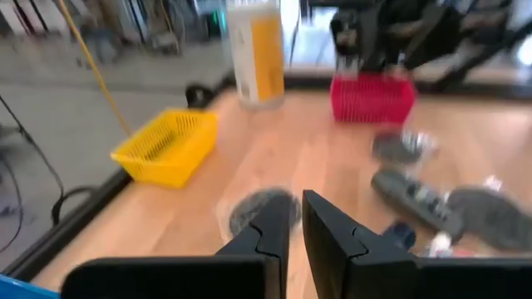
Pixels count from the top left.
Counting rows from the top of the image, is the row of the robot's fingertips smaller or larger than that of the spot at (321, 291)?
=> smaller
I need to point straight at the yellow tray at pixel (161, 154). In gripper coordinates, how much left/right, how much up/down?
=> 20.3 centimeters left / 11.3 centimeters down
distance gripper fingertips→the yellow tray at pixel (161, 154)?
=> 42.6 centimeters
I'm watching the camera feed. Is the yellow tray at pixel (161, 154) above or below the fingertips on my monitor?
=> above
